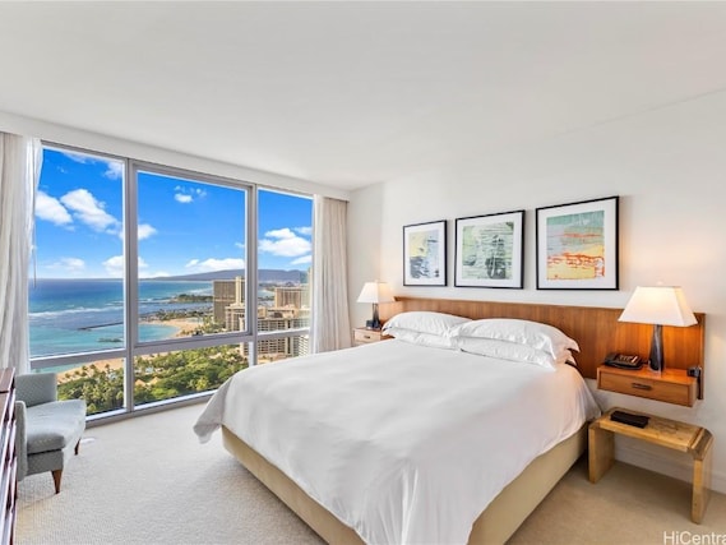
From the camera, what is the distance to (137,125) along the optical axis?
116 inches

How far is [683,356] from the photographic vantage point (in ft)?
8.15

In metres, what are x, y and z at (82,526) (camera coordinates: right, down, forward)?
(-1.55, 1.40, 1.95)

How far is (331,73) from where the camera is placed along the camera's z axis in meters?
2.18

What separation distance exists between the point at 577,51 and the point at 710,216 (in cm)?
152

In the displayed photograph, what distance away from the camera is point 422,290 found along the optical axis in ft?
13.8

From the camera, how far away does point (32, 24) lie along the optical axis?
1.77 meters

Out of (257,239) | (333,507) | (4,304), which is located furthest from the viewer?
(257,239)

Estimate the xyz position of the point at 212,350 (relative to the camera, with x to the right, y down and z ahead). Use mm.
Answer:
(-1738, 899, 4097)

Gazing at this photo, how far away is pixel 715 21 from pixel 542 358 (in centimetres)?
210

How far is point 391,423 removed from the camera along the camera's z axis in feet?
5.65

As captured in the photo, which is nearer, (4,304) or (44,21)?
(44,21)

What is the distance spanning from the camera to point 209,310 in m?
4.06

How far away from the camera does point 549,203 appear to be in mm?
3179

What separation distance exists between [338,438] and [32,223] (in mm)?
3081

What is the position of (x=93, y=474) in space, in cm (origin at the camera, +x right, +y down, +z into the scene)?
(-187, 140, 246)

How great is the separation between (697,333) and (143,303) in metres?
4.63

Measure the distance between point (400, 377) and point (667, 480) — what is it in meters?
2.01

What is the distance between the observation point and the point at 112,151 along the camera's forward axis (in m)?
3.20

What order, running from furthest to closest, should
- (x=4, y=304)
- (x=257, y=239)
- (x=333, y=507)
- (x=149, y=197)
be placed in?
(x=257, y=239) > (x=149, y=197) > (x=4, y=304) > (x=333, y=507)

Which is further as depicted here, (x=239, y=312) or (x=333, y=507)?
(x=239, y=312)

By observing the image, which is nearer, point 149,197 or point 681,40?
point 681,40

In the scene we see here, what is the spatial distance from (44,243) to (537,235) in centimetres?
434
